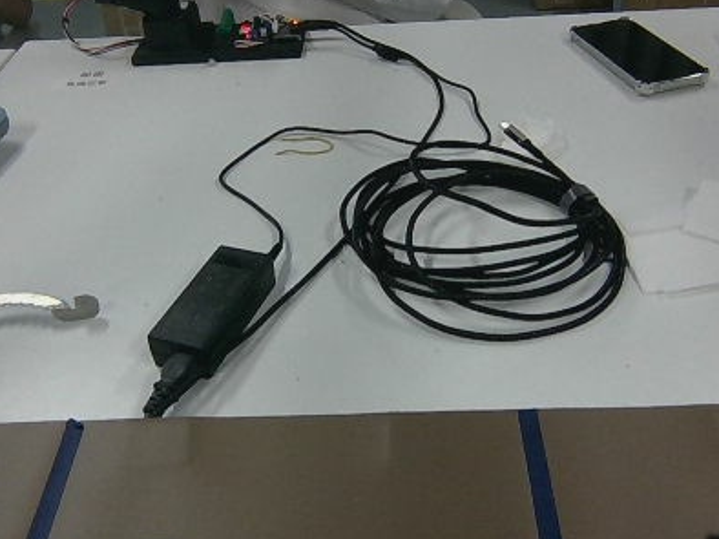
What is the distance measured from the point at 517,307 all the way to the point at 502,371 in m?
0.062

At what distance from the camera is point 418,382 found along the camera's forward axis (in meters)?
0.566

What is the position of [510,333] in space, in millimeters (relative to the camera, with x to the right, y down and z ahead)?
(105, 45, 593)

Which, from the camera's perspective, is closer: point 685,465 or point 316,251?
point 685,465

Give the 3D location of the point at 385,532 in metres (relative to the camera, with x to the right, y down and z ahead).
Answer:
(0.012, 0.120, 0.392)

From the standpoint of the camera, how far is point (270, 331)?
24.18 inches

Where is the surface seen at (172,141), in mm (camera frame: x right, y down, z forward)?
(-184, -126, 839)

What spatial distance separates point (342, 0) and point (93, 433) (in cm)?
92.4

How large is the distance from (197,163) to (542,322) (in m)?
0.375

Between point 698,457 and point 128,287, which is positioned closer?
point 698,457

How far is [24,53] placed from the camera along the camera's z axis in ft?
3.394

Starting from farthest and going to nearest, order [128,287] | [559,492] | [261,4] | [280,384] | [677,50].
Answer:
[261,4] > [677,50] > [128,287] > [280,384] > [559,492]

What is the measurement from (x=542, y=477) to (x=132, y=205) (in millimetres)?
479

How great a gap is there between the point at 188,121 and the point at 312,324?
0.348 meters

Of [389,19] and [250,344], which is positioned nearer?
[250,344]

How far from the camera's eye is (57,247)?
71.3 cm

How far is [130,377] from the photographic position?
58.7cm

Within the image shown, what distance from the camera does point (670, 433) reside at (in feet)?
1.382

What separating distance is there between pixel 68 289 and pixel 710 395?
0.474m

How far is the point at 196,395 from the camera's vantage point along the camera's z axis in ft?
1.868

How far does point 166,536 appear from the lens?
1.309 ft

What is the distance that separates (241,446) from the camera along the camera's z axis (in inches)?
17.14

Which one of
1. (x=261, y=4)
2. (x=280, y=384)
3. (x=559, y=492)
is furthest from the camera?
(x=261, y=4)
